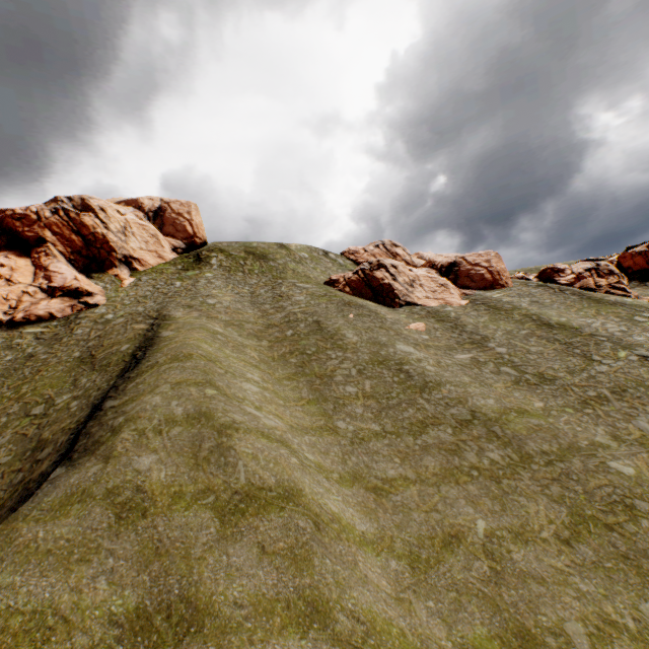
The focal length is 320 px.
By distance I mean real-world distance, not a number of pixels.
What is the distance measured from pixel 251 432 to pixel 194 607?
6427mm

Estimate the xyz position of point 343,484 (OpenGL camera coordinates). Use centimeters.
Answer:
(88, -746, -1516)

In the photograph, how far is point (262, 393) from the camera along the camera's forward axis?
19703mm

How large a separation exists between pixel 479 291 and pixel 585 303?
1127 centimetres

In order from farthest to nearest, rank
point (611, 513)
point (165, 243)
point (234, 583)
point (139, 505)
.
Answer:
point (165, 243) → point (611, 513) → point (139, 505) → point (234, 583)

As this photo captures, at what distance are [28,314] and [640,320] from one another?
5905 cm

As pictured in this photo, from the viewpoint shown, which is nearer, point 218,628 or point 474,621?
point 218,628

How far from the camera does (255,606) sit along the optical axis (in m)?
8.87

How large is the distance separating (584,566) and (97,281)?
4953 centimetres

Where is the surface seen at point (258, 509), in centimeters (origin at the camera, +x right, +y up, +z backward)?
(-234, -651, -1141)

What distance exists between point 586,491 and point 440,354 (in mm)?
13957

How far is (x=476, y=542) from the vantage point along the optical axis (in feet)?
43.0

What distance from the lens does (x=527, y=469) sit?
16578mm

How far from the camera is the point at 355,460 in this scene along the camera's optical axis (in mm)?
16609

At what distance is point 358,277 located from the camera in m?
43.5

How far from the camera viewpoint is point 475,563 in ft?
40.4

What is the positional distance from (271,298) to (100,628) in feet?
111

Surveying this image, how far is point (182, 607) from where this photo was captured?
8.69m

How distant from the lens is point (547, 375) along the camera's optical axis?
80.3ft

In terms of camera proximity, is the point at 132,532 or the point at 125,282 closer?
the point at 132,532

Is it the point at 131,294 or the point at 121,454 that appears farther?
the point at 131,294

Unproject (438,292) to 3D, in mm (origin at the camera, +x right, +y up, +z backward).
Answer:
(14711, 4119, -41844)

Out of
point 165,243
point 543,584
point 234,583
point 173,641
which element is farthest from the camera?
point 165,243
